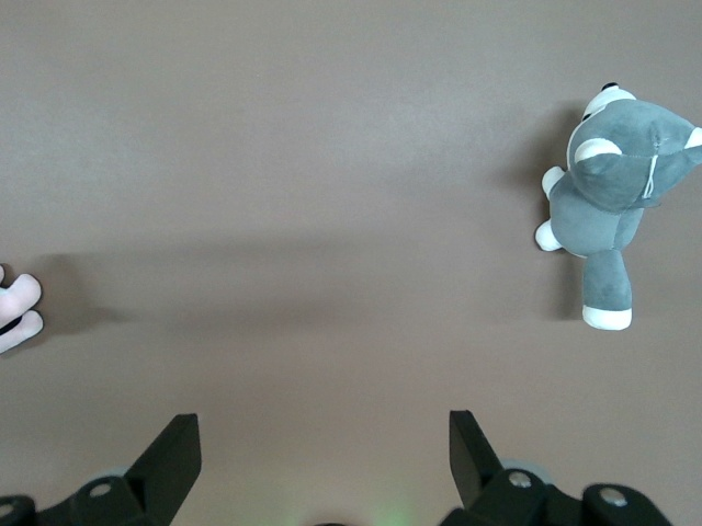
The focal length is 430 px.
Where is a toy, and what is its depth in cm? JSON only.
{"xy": [20, 323], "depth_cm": 58.8}
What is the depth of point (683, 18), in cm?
52.6
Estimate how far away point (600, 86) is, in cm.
54.3
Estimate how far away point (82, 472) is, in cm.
67.4
